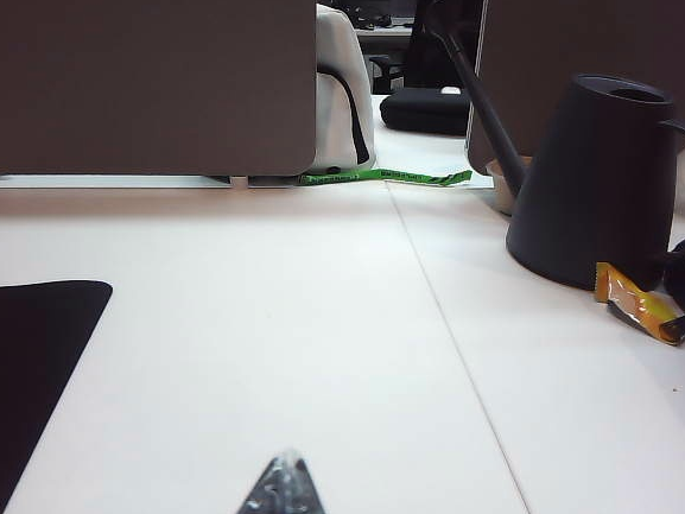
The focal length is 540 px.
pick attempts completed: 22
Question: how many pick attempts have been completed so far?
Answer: 22 pick attempts

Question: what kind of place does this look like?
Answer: an office desk area

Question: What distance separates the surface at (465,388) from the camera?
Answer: roughly 36.9 cm

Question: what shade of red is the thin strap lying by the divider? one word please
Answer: green

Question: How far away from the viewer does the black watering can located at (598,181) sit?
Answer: roughly 46.8 cm

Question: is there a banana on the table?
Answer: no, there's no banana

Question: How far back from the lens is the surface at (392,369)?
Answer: roughly 38.4 cm

